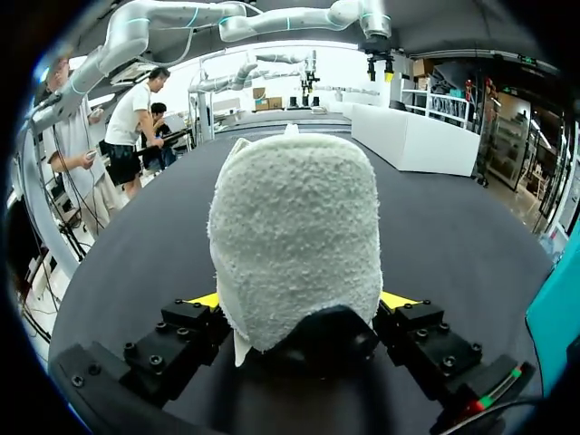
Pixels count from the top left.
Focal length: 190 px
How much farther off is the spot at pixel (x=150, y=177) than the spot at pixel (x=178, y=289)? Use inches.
By about 77.5 inches.
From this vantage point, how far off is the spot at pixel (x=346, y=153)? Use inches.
I'd estimate 2.2 inches.
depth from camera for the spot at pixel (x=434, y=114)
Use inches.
110.8 inches or so.
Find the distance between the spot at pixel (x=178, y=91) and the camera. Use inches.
About 116.0 inches from the camera.
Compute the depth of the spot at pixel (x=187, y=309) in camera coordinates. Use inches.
It's about 2.7 inches away.
